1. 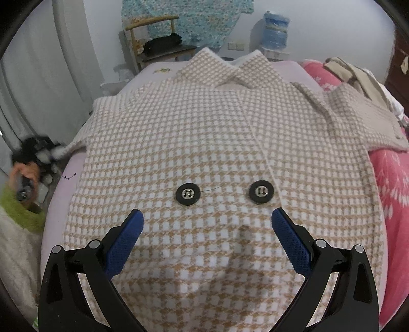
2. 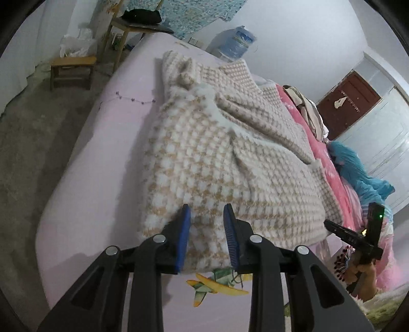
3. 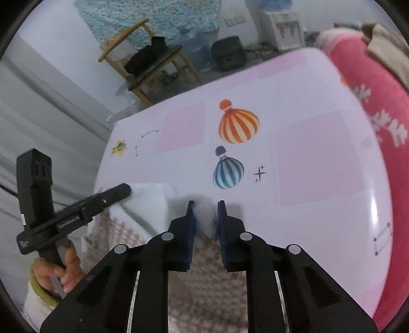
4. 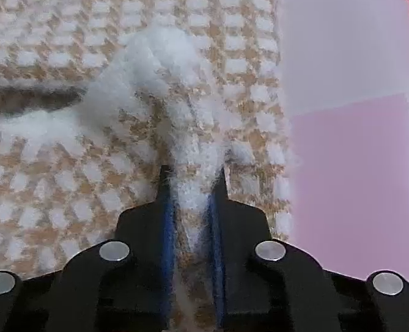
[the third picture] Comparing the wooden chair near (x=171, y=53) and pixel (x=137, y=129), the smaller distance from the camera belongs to pixel (x=137, y=129).
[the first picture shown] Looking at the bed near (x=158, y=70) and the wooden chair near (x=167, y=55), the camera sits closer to the bed.
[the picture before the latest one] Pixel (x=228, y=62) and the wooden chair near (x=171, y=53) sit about 492 mm from each other.
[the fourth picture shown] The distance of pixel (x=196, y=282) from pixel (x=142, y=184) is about 39 mm.
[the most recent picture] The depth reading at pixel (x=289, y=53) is 158 mm.
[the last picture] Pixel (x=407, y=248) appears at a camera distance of 139 mm.
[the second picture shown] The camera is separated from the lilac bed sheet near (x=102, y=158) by 119 mm.
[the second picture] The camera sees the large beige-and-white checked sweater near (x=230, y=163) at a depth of 179 mm.
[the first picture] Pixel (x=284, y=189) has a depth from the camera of 172 mm.
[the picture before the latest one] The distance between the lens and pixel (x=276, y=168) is 173 mm.
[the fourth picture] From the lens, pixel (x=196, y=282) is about 120 mm away.
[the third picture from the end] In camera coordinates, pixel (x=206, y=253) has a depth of 116 mm.
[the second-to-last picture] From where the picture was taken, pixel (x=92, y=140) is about 1164 mm away.
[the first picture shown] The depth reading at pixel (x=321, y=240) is 62 mm.
